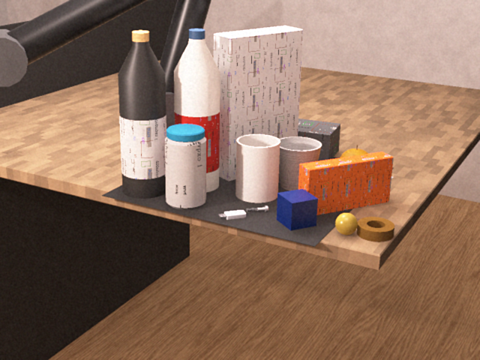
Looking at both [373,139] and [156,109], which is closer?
[156,109]

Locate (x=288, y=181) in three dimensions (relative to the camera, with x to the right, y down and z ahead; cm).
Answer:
(9.6, 0.4, 145.1)

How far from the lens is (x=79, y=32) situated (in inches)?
55.10

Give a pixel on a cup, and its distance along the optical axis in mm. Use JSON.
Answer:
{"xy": [295, 158], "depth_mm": 1419}

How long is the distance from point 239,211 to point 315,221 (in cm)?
14.0

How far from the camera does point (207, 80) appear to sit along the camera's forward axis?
1.363 metres

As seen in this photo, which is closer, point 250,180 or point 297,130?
point 250,180

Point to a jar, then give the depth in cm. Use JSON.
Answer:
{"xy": [185, 166], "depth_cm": 132.2}

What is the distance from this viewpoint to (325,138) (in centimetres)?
159.5

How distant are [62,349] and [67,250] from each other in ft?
1.131

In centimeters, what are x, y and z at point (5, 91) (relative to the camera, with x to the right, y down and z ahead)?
(-63.9, -24.2, 199.5)

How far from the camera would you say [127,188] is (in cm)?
141.1

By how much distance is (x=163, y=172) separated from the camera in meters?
1.410

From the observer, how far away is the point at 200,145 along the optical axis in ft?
4.337

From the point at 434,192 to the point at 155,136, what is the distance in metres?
0.582

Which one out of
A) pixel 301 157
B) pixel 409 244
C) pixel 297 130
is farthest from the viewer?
pixel 409 244

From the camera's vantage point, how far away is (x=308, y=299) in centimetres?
277.1

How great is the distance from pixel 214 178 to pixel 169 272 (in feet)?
5.152

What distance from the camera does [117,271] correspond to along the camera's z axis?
8.648 feet
